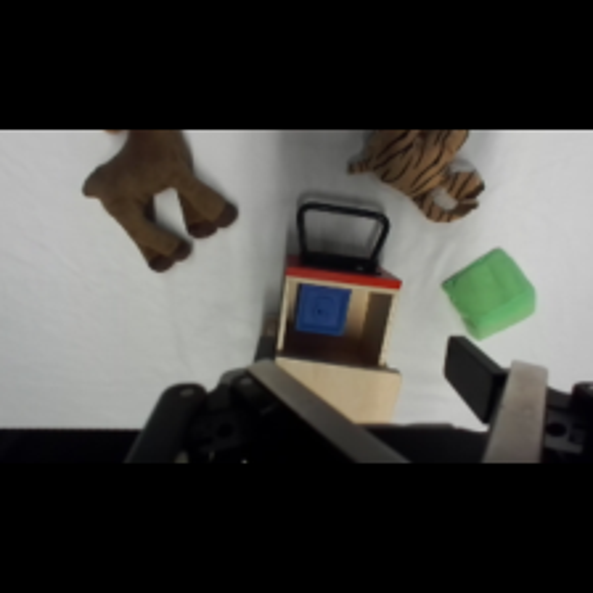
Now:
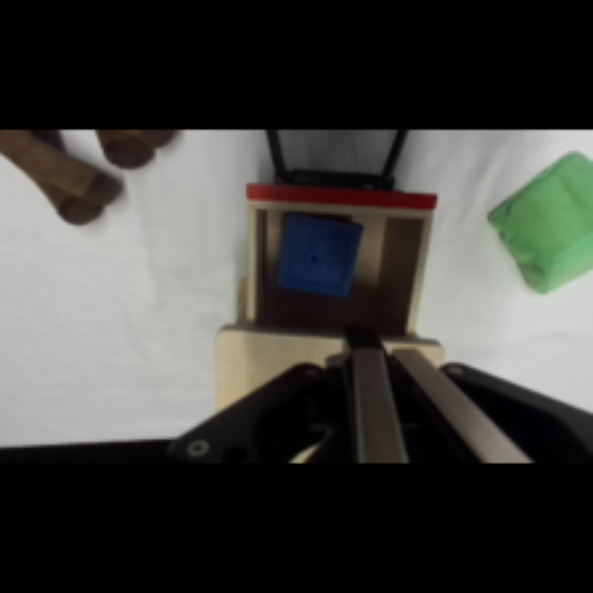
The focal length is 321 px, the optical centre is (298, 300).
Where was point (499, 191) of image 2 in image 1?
[449, 269]
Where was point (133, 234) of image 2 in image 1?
[193, 278]
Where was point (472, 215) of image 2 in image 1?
[431, 283]
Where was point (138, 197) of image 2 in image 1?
[201, 254]
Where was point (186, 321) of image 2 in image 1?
[222, 341]
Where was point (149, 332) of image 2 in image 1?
[194, 347]
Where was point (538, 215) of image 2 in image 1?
[473, 289]
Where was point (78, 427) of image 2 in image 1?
[126, 416]
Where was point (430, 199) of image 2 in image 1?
[397, 282]
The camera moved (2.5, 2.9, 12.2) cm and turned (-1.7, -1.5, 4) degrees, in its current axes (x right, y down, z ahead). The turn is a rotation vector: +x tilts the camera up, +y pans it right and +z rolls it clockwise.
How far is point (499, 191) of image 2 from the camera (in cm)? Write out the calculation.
Match in image 1: (449, 269)
Lens distortion: small
Without the rotation = (449, 269) rotated by (1.7, 1.5, -4) degrees = (457, 248)
Parallax in y = 248 - 191 = 57 px
Pixels from centre = 248 - 300 = -52 px
Depth = (focal length · move down - pixels from centre · move ahead) / parallax = (321 · 2.9 - (-52) · 12.2) / 57 = (930.9 - (-634.4)) / 57 = 1565.3 / 57 = 27.5 cm
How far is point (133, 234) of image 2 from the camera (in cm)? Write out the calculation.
Match in image 1: (193, 278)
Lens distortion: small
Without the rotation = (193, 278) rotated by (1.7, 1.5, -4) degrees = (200, 276)
Parallax in x = 200 - 133 = 67 px
Pixels from centre = 200 - 298 = -98 px
Depth = (focal length · move right - pixels from centre · move ahead) / parallax = (321 · 2.5 - (-98) · 12.2) / 67 = (802.5 - (-1195.6)) / 67 = 1998.1 / 67 = 29.8 cm
